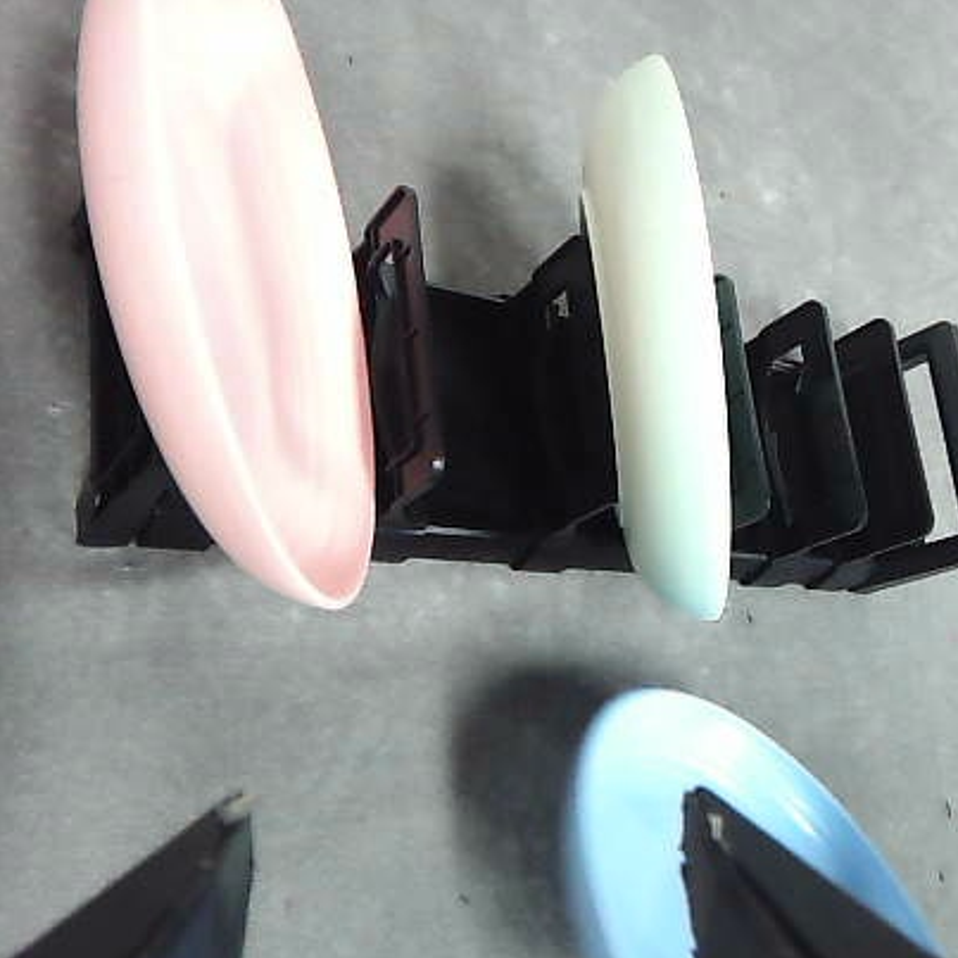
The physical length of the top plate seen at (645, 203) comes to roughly 17.6 centimetres.
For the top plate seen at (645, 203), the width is 3.3 centimetres.
